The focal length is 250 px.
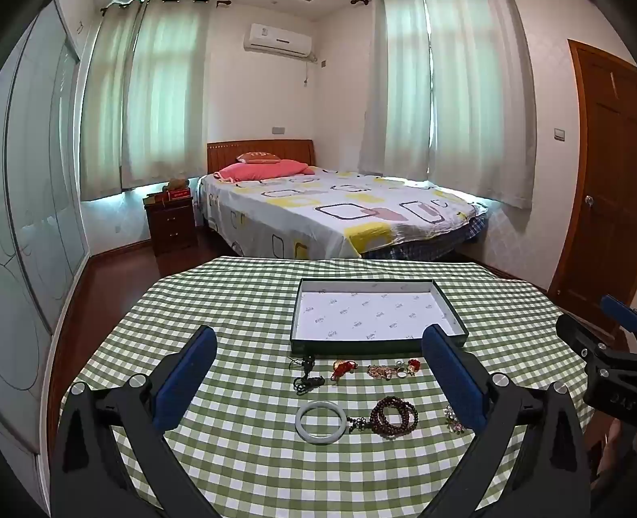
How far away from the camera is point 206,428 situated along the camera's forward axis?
0.259m

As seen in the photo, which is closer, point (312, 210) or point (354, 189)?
point (312, 210)

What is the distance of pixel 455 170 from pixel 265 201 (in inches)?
56.86

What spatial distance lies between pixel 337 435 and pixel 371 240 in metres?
0.672

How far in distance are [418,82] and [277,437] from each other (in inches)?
91.81

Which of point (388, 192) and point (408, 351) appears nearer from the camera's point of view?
point (408, 351)

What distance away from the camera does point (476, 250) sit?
5.662ft

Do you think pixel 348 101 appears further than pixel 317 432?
Yes

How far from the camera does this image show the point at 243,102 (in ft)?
7.518

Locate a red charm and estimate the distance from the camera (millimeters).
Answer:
[414, 365], 371 millimeters

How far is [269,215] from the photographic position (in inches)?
44.84

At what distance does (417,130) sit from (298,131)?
5.306 feet

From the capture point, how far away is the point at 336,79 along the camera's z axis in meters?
2.380

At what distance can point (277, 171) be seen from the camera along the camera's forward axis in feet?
7.407

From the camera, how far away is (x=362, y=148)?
232.5cm

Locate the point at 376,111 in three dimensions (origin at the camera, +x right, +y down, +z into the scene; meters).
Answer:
(0.550, -1.404, 2.025)

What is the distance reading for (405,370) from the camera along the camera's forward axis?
0.369m

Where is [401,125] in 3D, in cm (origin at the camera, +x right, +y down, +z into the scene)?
(72.3, -117.1, 187.4)

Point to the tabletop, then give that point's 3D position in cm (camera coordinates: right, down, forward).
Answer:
(247, 305), at (-16.0, 10.4, 54.2)
